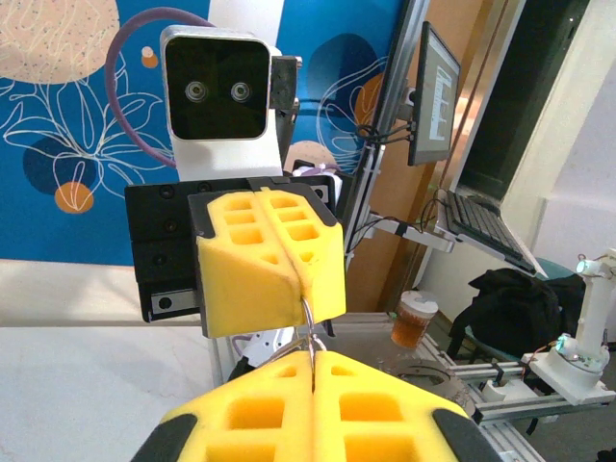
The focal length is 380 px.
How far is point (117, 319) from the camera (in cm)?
79.7
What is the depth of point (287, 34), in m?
0.69
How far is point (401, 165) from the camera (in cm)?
110.8
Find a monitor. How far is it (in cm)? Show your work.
Position in the image: (435, 93)
Opposite edges: (427, 162), (441, 41)
Span in pixels = √((441 - 427)² + (162 - 41)²) = 122 px
Real span ≈ 22.1 cm
Depth = focal length × real span / span in pixels = 380 × 22.1 / 122 = 68.8 cm
